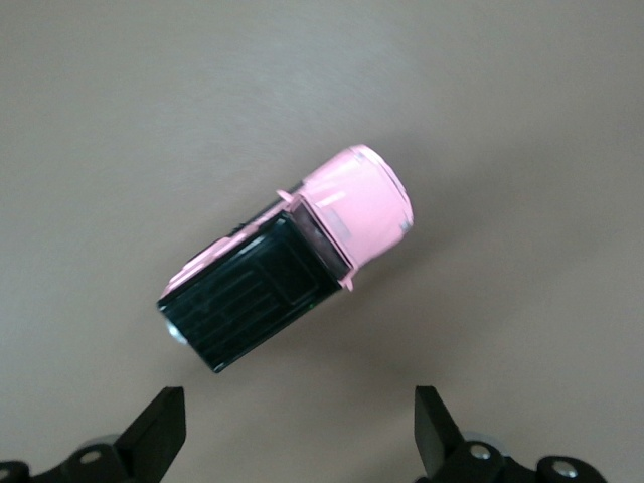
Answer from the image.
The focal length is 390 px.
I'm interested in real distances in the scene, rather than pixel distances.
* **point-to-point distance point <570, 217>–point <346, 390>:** 16.2 cm
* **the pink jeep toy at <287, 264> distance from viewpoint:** 15.6 cm
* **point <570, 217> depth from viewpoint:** 21.6 cm
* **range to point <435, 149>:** 20.5 cm
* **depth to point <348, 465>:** 24.5 cm
